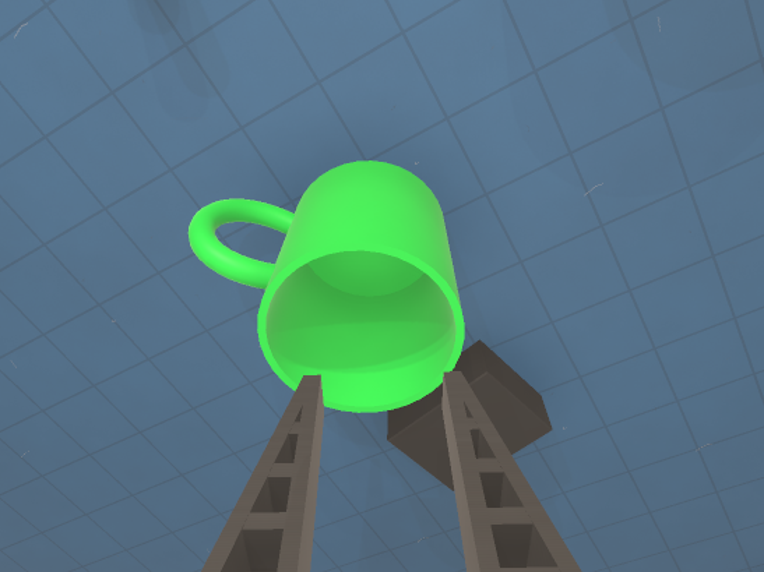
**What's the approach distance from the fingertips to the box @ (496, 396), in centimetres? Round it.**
11 cm

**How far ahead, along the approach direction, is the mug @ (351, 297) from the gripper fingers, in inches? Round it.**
5 in

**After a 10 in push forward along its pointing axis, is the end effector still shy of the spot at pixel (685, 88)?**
Nope

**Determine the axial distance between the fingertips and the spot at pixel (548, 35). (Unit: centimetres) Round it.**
14 cm

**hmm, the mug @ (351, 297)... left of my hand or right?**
Left

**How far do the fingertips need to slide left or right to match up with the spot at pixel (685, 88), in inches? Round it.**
Right: 5 in

